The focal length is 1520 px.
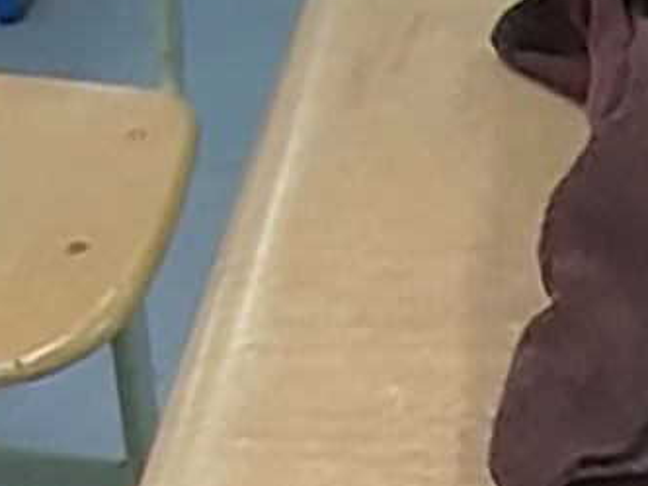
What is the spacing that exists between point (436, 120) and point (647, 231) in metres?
0.13

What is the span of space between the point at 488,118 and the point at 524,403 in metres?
0.15

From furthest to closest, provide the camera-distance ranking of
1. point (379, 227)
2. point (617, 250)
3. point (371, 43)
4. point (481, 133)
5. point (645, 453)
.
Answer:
point (371, 43) > point (481, 133) > point (379, 227) > point (617, 250) > point (645, 453)

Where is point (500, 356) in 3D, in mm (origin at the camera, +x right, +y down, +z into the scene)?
(42, 27, 359)

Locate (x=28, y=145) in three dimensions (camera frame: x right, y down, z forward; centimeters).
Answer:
(-20.7, -6.8, 108.0)

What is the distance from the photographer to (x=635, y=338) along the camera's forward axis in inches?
13.11

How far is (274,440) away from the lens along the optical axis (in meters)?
0.35

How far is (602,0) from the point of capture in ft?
1.44

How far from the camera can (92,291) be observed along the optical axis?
962mm

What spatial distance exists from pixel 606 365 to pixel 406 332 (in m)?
0.06

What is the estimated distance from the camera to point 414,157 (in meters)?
0.45

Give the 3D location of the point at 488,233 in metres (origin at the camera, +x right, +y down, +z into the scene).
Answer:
(0.045, -0.003, 0.417)

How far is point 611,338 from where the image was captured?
1.094 feet

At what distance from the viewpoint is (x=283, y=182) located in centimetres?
44.8

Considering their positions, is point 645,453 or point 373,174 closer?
point 645,453

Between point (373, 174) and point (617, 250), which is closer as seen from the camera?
point (617, 250)

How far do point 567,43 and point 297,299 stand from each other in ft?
0.47

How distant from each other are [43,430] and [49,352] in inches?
12.33

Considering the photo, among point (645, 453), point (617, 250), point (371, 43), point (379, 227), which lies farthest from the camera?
point (371, 43)

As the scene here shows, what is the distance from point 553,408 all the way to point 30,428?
3.039 feet

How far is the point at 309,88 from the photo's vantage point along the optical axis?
497 millimetres

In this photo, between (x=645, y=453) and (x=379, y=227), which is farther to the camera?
(x=379, y=227)

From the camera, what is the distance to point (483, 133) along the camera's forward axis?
458 millimetres
